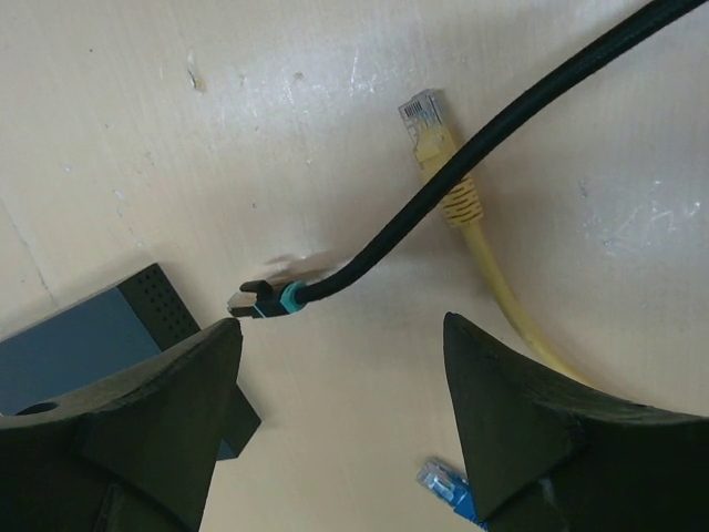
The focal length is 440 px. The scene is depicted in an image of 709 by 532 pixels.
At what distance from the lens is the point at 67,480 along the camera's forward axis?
60mm

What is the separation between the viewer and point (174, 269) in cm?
20.3

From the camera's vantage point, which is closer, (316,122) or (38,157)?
(316,122)

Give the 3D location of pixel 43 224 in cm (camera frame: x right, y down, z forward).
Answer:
(-15.6, -2.2, 21.5)

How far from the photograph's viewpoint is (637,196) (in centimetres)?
13.5

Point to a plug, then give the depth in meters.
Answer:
[260,299], 0.177 meters

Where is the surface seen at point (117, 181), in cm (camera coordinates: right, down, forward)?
(-10.5, -3.9, 19.1)

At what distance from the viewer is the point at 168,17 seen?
6.07 inches

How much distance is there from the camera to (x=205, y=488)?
0.114 metres

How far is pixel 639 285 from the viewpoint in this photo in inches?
5.72

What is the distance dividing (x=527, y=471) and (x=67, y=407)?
0.081 m

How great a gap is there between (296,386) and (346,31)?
6.02 inches

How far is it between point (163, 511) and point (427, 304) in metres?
0.113

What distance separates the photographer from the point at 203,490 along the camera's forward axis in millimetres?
112

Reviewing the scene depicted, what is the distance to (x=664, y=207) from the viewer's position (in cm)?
13.4

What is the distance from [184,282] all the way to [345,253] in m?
0.083

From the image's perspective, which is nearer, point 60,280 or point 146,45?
point 146,45

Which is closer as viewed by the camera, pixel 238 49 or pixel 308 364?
pixel 238 49
